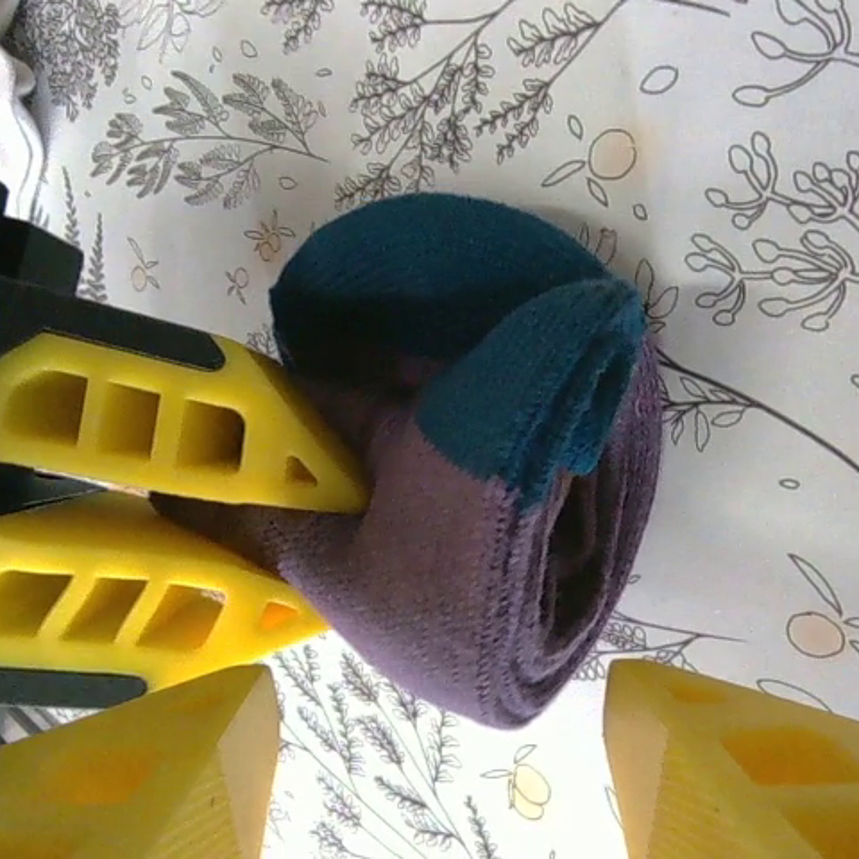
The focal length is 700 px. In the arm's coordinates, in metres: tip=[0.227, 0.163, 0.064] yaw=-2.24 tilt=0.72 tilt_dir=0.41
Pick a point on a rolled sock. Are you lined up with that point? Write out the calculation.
Rolled sock: pixel (464, 519)
Where the gripper would land if it went straight down: (455, 686)
Gap right in the picture ≈ 0.001 m
Gap up in the picture ≈ 0.024 m
Picture right, in the arm's axes = (cos(yaw), sin(yaw)) = (cos(-2.24), sin(-2.24)) = (-0.620, -0.784)
Picture up, in the arm's axes = (-sin(yaw), cos(yaw)) = (0.784, -0.620)
Move = gap right · picture right + gap up · picture up = 0.001 · (-0.620, -0.784) + 0.024 · (0.784, -0.620) = (0.018, -0.016) m
New position = tip + move = (0.227, 0.163) + (0.018, -0.016) = (0.245, 0.147) m
Length of the move = √(0.018² + (-0.016)²) = 0.024 m
Lined up (within 0.02 m)? 0.024 ≥ 0.02, so no
